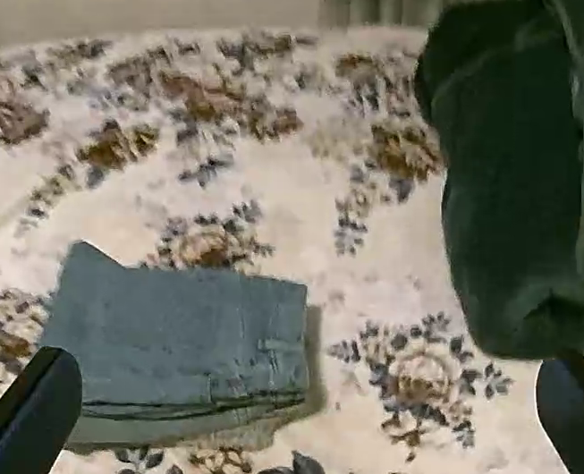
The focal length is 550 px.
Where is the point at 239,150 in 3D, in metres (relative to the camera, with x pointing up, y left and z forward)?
(0.164, 0.101, 1.040)

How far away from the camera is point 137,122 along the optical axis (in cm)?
112.4

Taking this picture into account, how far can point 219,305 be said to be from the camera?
0.64 m

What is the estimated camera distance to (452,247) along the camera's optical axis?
77.9 cm

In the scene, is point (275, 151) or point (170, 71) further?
point (170, 71)

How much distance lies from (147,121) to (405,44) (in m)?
0.70

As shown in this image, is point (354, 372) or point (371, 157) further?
point (371, 157)

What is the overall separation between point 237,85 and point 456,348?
78.6 cm

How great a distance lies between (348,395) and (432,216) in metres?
0.36

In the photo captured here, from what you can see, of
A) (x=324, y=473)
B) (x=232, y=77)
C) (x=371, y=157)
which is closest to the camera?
(x=324, y=473)

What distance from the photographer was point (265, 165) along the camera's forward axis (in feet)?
3.31

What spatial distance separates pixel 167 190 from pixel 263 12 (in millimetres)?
931

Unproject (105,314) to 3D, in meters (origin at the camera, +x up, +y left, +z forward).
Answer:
(-0.095, 0.224, 0.630)

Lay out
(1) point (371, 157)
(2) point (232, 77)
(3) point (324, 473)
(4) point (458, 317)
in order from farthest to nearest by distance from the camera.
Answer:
(2) point (232, 77)
(1) point (371, 157)
(4) point (458, 317)
(3) point (324, 473)

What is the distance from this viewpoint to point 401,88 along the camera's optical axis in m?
1.18

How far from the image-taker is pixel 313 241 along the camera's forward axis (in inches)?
34.56

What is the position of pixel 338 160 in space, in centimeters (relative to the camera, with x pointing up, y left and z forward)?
(14.2, -8.6, 101.1)

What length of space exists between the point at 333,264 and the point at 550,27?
0.53m

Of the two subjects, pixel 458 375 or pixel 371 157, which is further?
pixel 371 157

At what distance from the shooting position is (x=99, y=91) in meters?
1.23

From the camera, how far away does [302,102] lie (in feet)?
3.79

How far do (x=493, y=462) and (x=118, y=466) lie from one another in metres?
0.45

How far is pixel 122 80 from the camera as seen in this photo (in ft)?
4.16
